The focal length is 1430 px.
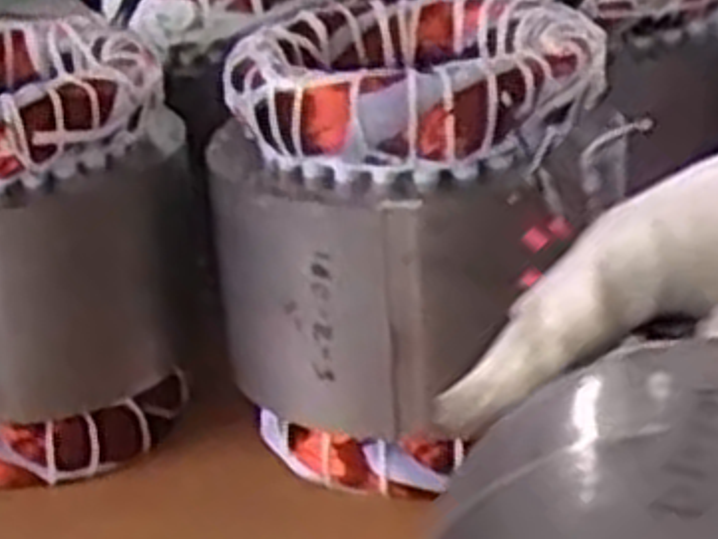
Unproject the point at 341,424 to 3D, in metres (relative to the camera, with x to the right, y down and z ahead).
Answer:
(-0.007, 0.057, 0.527)

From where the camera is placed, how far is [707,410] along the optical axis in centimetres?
27.8

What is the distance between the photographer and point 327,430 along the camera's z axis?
535 millimetres

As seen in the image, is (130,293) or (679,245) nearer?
(679,245)

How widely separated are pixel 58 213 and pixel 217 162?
0.066 m

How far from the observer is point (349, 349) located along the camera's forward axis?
508 millimetres

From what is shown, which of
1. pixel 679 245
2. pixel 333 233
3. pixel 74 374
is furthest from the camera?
pixel 74 374

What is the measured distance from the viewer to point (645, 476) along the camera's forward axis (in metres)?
0.263

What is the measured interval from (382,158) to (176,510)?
0.166 metres

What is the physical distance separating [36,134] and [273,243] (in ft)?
0.317

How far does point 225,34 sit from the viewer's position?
2.170 ft

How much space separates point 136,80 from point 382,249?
0.416 ft

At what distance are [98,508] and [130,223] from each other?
11.4 centimetres

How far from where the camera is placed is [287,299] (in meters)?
0.513

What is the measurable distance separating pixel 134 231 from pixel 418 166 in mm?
125

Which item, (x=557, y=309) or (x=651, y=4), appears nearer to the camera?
(x=557, y=309)

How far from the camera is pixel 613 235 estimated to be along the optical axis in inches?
13.21

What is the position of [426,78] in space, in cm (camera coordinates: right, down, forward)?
(2.1, -6.2, 47.7)

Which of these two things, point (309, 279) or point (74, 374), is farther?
point (74, 374)

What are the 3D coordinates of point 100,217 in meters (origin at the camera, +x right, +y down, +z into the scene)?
(-0.099, -0.020, 0.545)

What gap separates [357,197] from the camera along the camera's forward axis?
50.5 cm

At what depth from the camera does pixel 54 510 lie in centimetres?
55.5

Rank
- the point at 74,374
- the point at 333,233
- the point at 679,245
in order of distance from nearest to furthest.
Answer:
the point at 679,245, the point at 333,233, the point at 74,374
